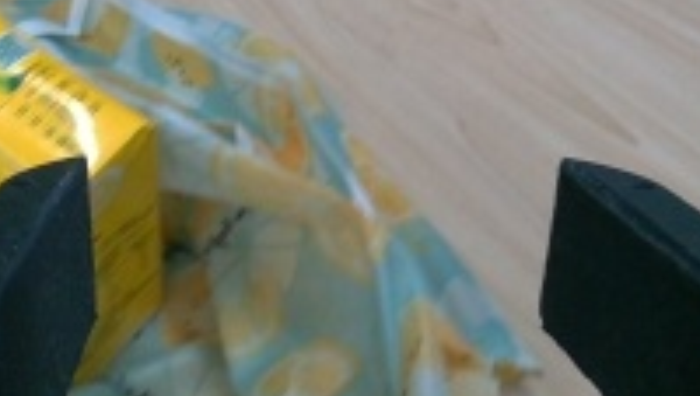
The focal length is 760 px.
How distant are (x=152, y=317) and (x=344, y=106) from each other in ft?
0.393

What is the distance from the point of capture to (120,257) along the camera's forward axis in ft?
0.633

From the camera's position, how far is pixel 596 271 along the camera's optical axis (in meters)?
0.095

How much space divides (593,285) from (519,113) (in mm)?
239

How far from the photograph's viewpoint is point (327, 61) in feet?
1.064

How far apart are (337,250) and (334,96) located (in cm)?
11.0

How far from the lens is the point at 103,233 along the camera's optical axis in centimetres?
17.6

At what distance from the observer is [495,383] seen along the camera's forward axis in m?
0.246

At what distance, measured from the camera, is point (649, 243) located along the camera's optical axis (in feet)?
0.278

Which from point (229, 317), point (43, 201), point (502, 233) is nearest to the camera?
point (43, 201)

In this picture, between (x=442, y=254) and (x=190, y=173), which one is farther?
(x=442, y=254)

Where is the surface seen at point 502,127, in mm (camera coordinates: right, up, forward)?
(61, 29, 322)

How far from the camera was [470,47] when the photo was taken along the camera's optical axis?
34.3cm

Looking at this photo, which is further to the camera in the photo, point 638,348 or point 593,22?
point 593,22

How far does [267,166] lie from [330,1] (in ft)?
0.480

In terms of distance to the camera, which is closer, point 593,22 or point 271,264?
point 271,264

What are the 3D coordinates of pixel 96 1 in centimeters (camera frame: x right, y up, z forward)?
(-9.6, 7.5, 27.7)

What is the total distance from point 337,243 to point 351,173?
0.026 m

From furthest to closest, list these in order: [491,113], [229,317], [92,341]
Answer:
[491,113]
[229,317]
[92,341]

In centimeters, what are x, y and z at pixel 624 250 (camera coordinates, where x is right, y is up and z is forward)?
(3.0, -0.6, 8.9)

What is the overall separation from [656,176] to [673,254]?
25.6cm

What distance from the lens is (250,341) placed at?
0.233 meters

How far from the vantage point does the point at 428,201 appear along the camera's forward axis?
29.6 cm
